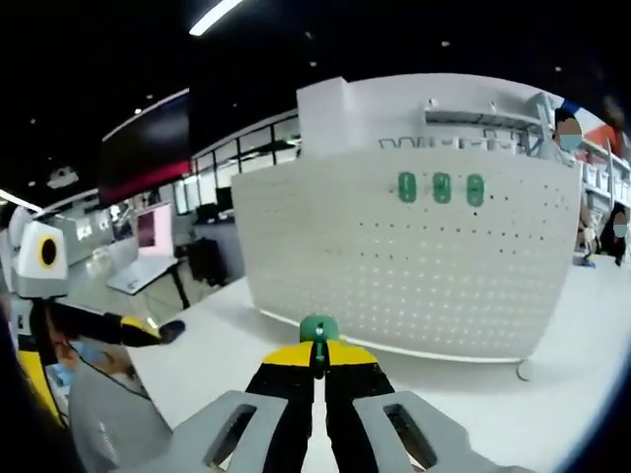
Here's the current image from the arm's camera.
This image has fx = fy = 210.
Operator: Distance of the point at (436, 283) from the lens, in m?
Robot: 0.292 metres
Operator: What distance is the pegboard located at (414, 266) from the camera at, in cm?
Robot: 30.4 centimetres
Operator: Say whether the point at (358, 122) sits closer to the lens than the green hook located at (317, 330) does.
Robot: no
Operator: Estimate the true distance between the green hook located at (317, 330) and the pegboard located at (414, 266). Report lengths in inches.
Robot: 9.4 inches
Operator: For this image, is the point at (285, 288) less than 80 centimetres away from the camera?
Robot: yes
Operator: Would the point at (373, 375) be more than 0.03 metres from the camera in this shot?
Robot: yes
